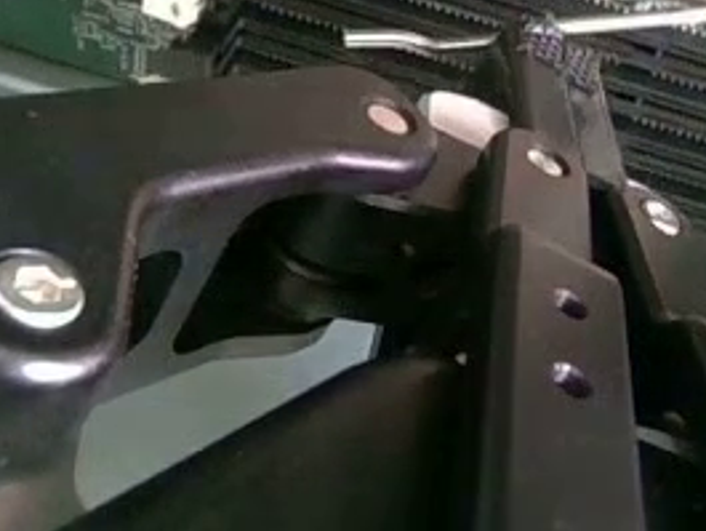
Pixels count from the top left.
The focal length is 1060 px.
What's the camera depth reading for the lever at (702, 20)? Use m. Round it. Return JSON.
Answer:
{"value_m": 0.17}
When you look at this picture and think about how far things are from the camera, which would you say is nearer, the spot at (574, 172) or the spot at (563, 12)? Return JSON.
Answer:
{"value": "spot at (574, 172)"}
